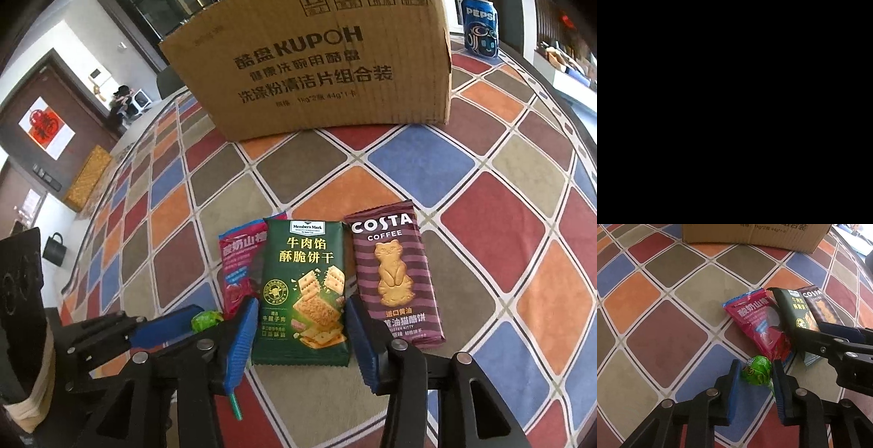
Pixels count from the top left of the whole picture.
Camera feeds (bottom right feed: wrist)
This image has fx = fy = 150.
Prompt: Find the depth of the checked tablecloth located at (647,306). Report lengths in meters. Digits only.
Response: 0.143

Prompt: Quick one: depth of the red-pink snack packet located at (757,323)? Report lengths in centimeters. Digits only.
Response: 13.3

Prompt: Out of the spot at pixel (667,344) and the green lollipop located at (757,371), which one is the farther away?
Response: spot at pixel (667,344)

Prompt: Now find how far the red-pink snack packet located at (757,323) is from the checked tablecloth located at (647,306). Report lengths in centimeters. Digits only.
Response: 11.9

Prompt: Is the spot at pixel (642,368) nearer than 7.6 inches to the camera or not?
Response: yes

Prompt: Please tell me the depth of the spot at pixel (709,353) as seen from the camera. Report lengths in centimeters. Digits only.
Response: 13.4

